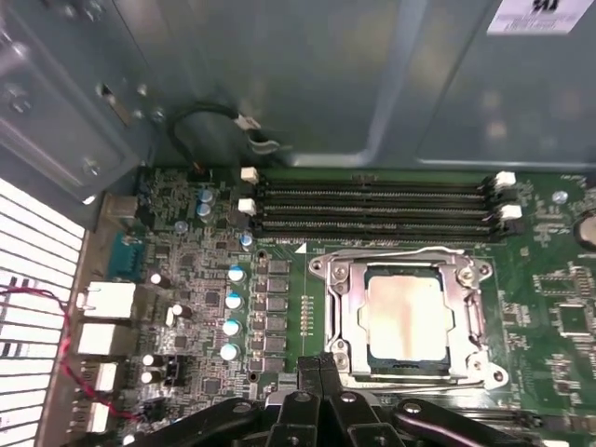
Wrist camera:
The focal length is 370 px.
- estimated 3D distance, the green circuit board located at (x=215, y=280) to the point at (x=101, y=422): 9 cm.
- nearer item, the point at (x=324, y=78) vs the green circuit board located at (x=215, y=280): The point at (x=324, y=78).
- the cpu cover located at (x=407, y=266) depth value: 20 cm.
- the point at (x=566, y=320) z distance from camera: 20 cm.
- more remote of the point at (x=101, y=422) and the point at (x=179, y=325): The point at (x=179, y=325).
